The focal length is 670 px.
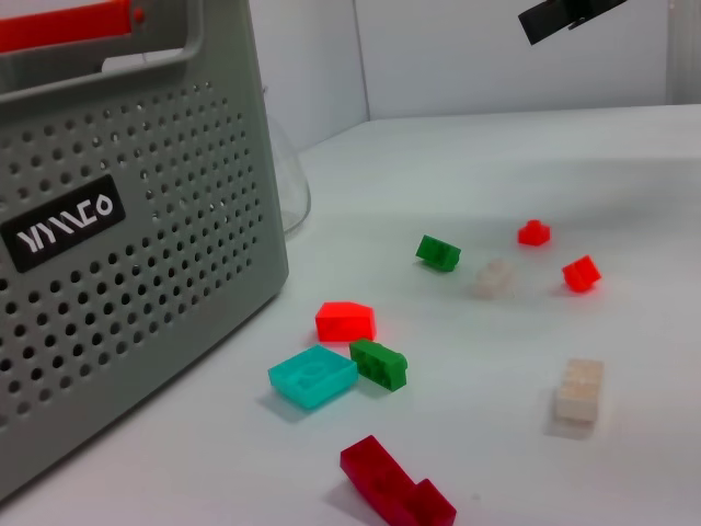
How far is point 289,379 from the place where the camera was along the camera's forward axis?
0.321 m

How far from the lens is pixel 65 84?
27.2 cm

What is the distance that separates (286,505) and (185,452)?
0.214ft

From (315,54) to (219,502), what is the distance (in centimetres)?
70.5

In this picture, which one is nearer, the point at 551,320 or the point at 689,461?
the point at 689,461

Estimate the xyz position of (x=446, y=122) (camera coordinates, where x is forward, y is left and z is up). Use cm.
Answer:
(88.8, -13.7, 19.3)

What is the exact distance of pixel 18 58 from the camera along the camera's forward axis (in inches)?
19.95

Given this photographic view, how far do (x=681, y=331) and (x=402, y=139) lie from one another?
1.779ft

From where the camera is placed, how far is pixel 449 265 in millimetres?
437

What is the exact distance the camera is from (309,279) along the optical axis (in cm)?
46.2

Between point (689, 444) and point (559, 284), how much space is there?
153mm

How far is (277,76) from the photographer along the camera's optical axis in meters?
0.806

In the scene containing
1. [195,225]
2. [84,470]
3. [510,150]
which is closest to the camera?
[84,470]

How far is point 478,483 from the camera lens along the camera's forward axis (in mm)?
255

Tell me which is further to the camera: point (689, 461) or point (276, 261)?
point (276, 261)

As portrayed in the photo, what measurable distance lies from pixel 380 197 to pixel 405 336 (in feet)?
0.894

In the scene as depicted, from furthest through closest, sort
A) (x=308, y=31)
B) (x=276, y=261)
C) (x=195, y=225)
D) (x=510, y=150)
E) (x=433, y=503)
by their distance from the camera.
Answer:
(x=308, y=31)
(x=510, y=150)
(x=276, y=261)
(x=195, y=225)
(x=433, y=503)

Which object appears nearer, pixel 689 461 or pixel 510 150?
pixel 689 461

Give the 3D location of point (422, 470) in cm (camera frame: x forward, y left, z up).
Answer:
(26.6, -3.1, -8.1)

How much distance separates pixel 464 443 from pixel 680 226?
0.869 feet

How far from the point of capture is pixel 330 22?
888 mm

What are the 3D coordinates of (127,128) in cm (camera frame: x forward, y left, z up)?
(31.1, 10.0, 6.4)

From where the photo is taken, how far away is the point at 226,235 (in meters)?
0.375
